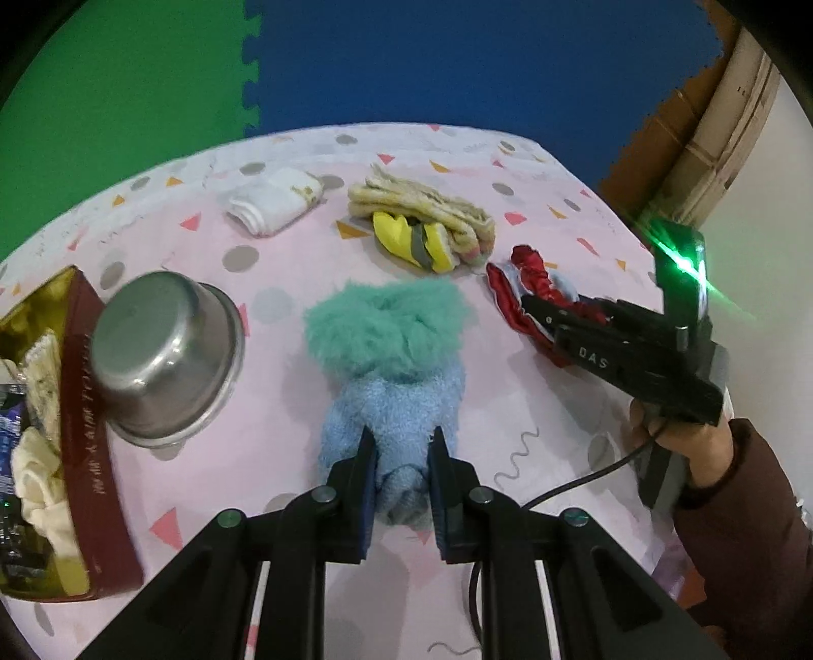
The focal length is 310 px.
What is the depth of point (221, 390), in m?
0.168
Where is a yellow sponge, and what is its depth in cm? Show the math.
Location: (407, 239)
Endpoints: (410, 264), (419, 221)
Apparent size = sqrt((419 - 410)**2 + (264 - 221)**2) = 44 px
Physical size ~ 3.4 cm
Distance from the camera = focal length * physical size / apparent size = 310 * 3.4 / 44 = 24.0 cm
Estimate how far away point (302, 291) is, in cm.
21.9
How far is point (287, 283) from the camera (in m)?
0.220
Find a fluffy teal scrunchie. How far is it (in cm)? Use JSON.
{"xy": [386, 325], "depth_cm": 12.4}
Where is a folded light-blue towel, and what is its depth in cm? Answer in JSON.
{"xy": [402, 406], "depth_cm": 11.9}
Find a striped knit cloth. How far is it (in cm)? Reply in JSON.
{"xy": [427, 208], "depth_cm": 21.4}
